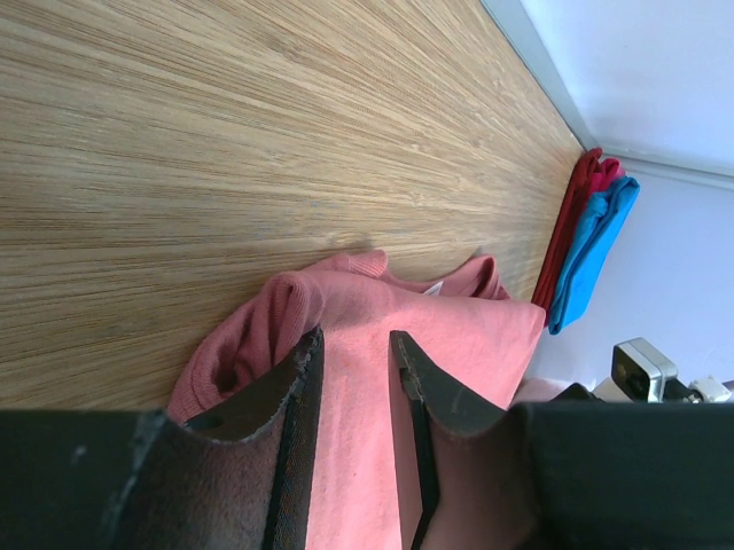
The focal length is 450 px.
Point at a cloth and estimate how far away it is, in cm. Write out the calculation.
Location: (608, 209)
Edge pixels: (551, 333), (622, 177)
Apparent span = √((622 - 551)² + (333 - 177)²) = 171 px
Actual span ≈ 20.3 cm
Distance from the camera = focal length × actual span / apparent span = 450 × 20.3 / 171 = 53.4 cm
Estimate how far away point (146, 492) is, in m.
0.032
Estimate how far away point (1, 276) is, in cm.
7.4
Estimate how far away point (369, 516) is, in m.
0.214
